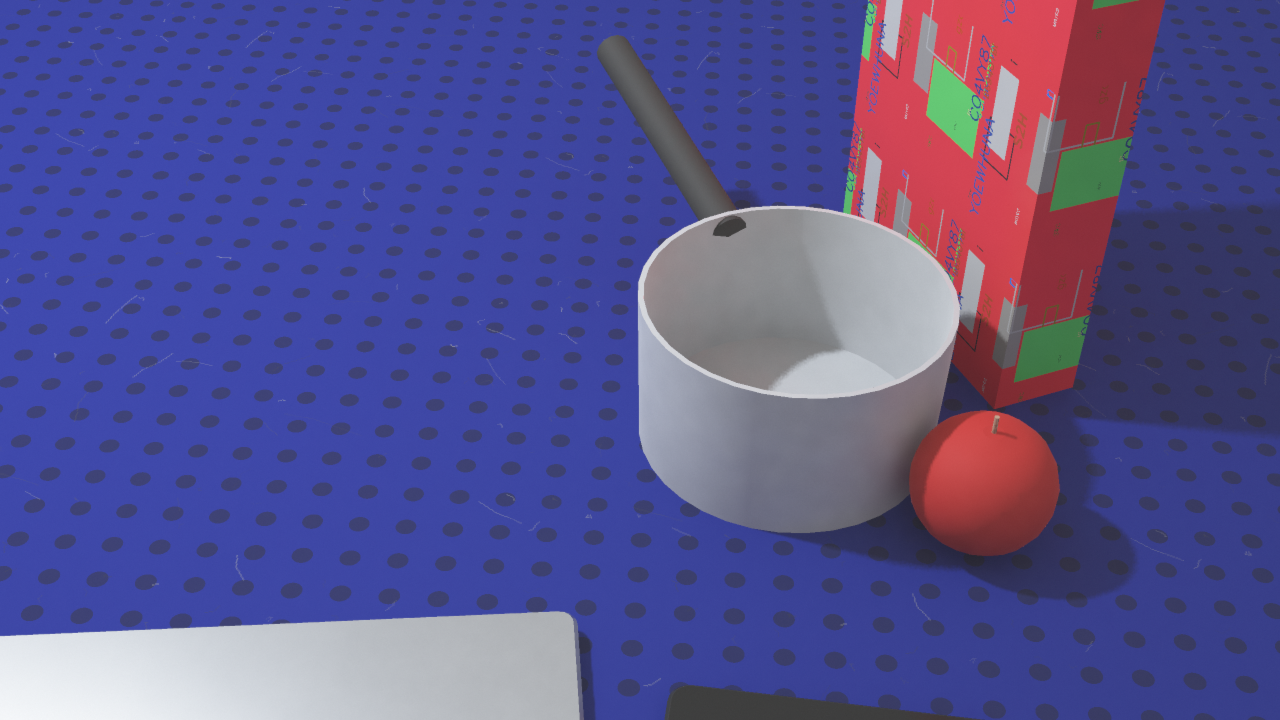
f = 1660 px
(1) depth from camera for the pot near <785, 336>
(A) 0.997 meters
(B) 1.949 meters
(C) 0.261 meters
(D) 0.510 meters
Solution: (A) 0.997 meters
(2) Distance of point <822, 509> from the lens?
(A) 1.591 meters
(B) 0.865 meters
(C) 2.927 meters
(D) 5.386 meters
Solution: (B) 0.865 meters
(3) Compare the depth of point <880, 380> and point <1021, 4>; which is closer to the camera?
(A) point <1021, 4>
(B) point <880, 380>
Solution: (A) point <1021, 4>
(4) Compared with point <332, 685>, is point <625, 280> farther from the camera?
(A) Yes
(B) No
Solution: (A) Yes
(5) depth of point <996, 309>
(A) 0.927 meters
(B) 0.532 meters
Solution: (A) 0.927 meters
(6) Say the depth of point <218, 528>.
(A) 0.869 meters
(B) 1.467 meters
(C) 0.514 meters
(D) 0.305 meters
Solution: (A) 0.869 meters
